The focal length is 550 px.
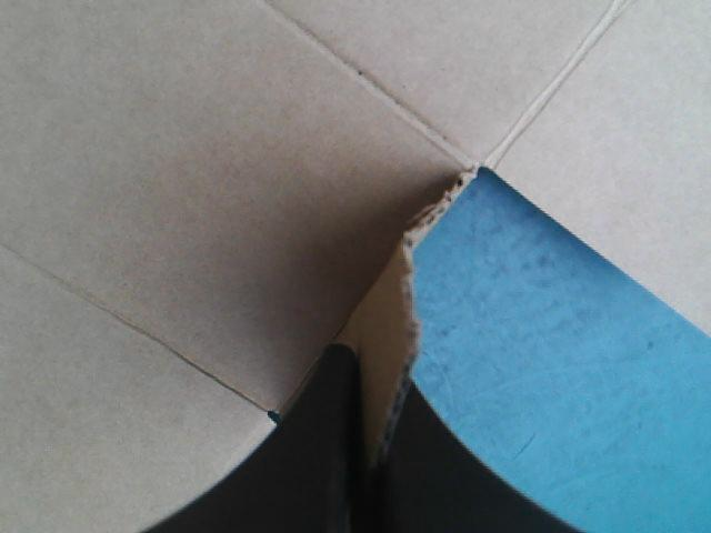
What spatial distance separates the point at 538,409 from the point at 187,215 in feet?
0.45

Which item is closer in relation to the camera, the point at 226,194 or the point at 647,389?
the point at 226,194

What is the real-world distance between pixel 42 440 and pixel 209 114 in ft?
0.38

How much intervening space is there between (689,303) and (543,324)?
0.170 feet

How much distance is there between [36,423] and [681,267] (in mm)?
216

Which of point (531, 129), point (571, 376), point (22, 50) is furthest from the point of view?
point (571, 376)

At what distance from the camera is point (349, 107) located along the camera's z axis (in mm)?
157

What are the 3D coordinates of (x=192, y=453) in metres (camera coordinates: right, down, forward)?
(-0.053, 0.070, 0.182)

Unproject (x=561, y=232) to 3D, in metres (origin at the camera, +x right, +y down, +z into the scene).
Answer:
(0.067, -0.003, 0.178)

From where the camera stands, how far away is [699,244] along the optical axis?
183 millimetres

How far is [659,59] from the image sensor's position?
163 millimetres

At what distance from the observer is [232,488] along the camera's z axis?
6.8 centimetres

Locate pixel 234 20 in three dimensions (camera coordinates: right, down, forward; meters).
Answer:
(-0.032, -0.059, 0.147)

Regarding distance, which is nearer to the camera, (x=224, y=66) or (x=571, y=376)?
(x=224, y=66)

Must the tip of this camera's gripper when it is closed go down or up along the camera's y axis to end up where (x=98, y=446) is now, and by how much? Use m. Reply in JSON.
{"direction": "down", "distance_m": 0.034}

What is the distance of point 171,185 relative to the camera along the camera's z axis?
0.16 m

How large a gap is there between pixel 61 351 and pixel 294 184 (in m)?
0.09

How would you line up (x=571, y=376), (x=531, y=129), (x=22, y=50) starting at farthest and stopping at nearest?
(x=571, y=376), (x=531, y=129), (x=22, y=50)

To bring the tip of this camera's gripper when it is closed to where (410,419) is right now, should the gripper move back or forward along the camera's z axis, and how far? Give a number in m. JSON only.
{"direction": "back", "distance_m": 0.034}

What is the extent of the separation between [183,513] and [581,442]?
0.588 feet

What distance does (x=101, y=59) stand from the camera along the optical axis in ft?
0.48

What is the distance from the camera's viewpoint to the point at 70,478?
0.18m

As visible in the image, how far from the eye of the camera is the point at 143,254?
6.36 inches

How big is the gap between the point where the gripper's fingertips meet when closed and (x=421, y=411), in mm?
34

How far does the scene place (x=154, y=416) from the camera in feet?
0.58

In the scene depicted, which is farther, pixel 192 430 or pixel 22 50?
pixel 192 430

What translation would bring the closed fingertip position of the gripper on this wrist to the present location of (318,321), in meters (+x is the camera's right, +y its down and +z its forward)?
(-0.013, -0.007, 0.052)
